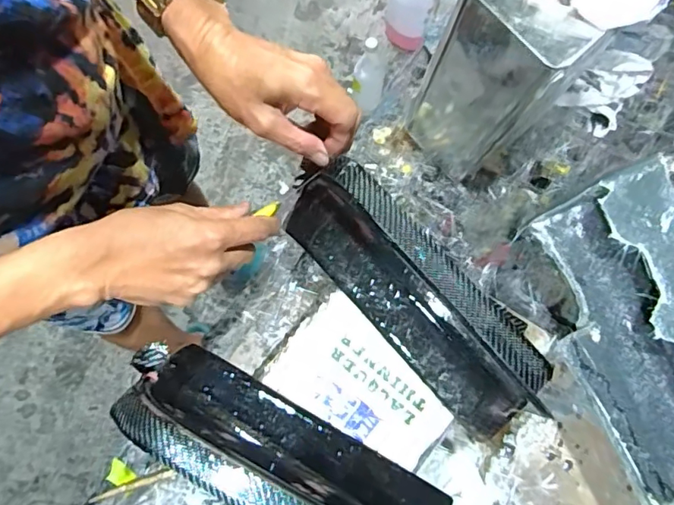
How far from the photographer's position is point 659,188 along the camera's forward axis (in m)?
0.464

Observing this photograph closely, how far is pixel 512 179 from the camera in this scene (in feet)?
2.018

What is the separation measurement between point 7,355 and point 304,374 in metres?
1.127

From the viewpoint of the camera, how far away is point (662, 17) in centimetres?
65.2

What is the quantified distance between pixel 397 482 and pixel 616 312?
0.273 meters

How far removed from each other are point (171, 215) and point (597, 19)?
354mm

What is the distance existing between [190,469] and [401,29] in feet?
4.636

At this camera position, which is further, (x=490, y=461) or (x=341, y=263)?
(x=490, y=461)

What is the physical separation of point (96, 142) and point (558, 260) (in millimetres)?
449

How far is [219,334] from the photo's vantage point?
54.7cm

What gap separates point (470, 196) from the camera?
60.3 cm

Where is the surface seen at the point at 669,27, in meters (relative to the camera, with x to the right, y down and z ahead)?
(0.424, -0.287, 0.649)

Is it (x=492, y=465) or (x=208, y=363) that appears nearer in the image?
(x=208, y=363)

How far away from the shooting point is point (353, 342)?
44.3cm

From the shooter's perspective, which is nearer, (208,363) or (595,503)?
(208,363)

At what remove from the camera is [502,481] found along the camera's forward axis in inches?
20.28

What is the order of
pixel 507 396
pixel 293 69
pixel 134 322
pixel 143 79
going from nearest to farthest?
pixel 293 69 → pixel 507 396 → pixel 143 79 → pixel 134 322

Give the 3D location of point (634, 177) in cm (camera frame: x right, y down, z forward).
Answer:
(27.3, -6.9, 46.7)

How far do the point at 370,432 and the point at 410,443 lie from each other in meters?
0.035

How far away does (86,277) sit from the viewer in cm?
35.1

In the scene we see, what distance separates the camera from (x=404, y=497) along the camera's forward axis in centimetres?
40.6

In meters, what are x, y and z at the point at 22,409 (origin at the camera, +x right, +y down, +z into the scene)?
(-0.740, 0.371, 1.198)

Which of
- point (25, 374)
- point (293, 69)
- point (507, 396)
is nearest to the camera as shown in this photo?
point (293, 69)
